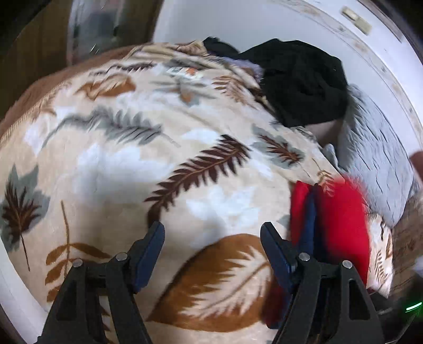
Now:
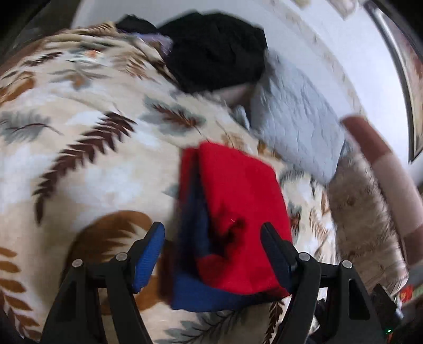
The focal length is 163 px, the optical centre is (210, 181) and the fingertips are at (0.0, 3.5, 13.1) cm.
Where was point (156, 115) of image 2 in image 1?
[263, 144]
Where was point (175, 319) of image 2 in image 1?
[263, 338]
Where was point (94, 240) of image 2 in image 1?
[212, 259]
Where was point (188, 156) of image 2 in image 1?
[299, 189]
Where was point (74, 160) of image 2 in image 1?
[195, 176]
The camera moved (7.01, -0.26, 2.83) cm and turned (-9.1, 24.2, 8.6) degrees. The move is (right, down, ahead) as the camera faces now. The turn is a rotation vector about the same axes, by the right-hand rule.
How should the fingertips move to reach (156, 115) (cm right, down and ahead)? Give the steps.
Same point in image 1: (263, 144)
Lens distortion: too large to triangulate
Depth by eye ~ 29.9 cm
Right of the camera ~ -11.1 cm
Down from the camera ~ -13.4 cm
From the fingertips = (right, down, depth) - fingertips = (-11.1, -13.4, 29.9) - (0.0, 3.5, 13.1) = (-11.1, -16.9, 16.8) cm
Between the fingers? no
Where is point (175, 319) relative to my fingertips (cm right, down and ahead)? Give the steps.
Same point in image 1: (263, 338)
Lens distortion: too large to triangulate
Depth by eye ~ 13.4 cm
Right of the camera ~ -4.0 cm
Down from the camera ~ 15.8 cm
From the fingertips = (right, down, depth) - fingertips = (-4.0, 15.8, 13.4) - (0.0, 3.5, 13.1) = (-4.0, 12.3, 0.3) cm
Between the fingers? no
